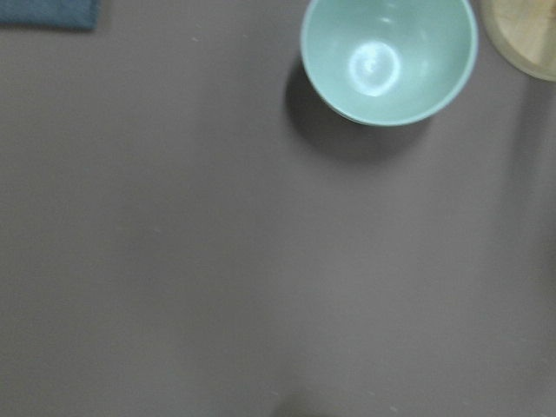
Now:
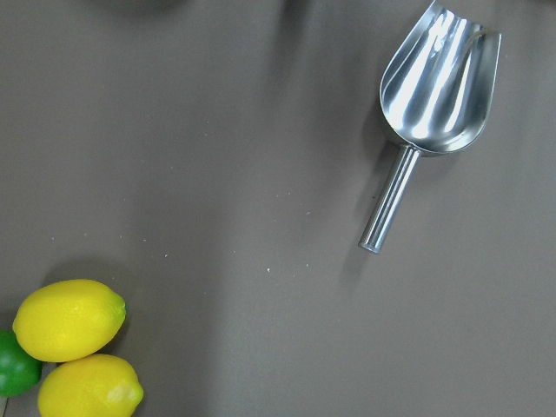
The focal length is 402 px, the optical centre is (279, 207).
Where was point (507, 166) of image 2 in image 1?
out of view
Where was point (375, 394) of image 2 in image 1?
out of view
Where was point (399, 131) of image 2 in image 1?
out of view
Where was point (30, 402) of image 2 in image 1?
out of view
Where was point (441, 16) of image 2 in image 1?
out of view
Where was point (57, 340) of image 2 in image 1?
out of view
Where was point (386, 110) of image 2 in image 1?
out of view
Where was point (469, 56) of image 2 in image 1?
out of view
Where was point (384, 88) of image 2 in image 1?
out of view
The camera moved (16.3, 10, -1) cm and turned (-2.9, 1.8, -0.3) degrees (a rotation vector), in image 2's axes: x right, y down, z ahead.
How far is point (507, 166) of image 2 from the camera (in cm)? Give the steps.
In image 1: out of view, so can't triangulate
Depth: about 38.0 cm
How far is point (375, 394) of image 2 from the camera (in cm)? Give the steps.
In image 1: out of view, so can't triangulate
Depth: about 38.6 cm
